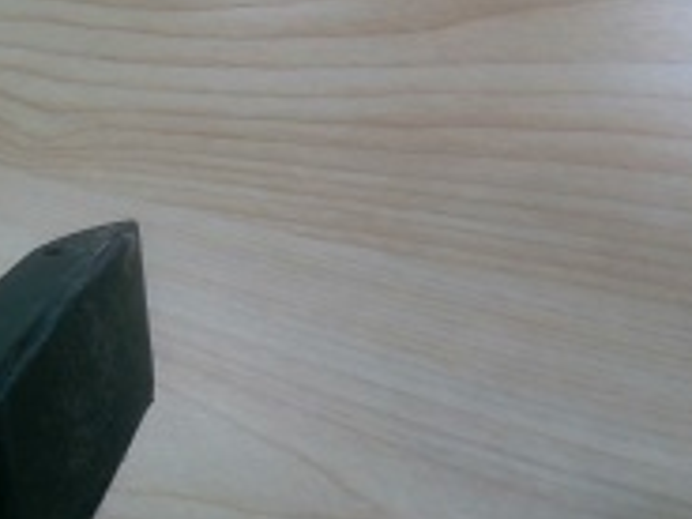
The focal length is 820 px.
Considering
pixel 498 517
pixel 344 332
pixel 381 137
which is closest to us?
pixel 498 517

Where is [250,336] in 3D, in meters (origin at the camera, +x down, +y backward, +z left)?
(0.014, -0.156, 0.018)

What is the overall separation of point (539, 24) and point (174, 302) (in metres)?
0.107

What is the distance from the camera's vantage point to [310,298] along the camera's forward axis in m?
0.160

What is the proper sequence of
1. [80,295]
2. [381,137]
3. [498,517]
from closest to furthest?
1. [80,295]
2. [498,517]
3. [381,137]

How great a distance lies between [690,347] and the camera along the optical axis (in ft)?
0.461

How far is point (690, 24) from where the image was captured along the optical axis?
0.604 feet

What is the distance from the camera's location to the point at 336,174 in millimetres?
176

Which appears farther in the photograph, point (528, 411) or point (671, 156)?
point (671, 156)

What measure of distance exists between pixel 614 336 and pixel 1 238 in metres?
0.128

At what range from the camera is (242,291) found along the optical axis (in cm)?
16.3

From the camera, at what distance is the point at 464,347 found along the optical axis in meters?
0.148

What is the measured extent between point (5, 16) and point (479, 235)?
0.490ft

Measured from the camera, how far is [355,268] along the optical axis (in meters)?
0.162

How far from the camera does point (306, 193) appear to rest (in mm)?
174

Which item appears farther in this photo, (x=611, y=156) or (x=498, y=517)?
(x=611, y=156)

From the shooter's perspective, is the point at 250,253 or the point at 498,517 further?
the point at 250,253

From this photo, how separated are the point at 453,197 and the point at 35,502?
0.112 meters

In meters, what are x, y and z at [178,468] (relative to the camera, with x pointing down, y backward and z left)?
(0.035, -0.143, 0.028)

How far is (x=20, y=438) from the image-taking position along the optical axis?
0.228ft

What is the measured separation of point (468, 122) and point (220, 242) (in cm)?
6.0

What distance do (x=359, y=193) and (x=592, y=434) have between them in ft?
0.224

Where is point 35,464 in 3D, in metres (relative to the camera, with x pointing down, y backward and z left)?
(0.017, -0.072, 0.026)
